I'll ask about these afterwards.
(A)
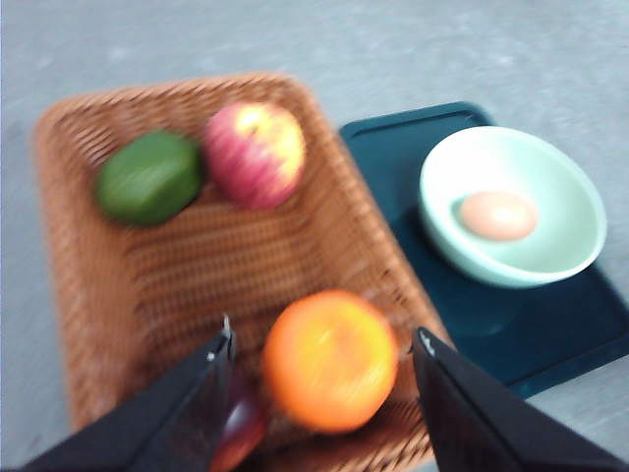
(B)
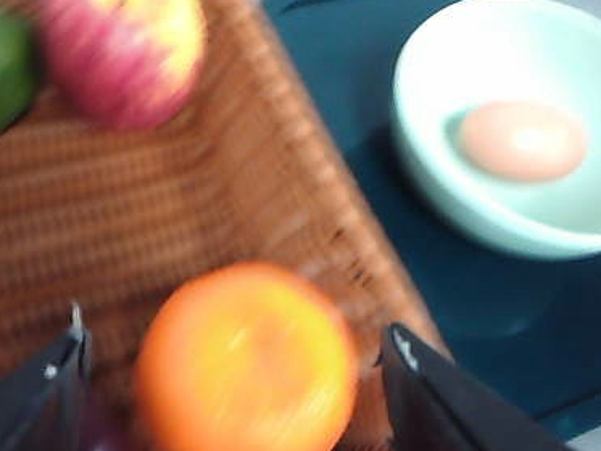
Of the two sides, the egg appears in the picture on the right.
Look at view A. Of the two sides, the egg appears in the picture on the right.
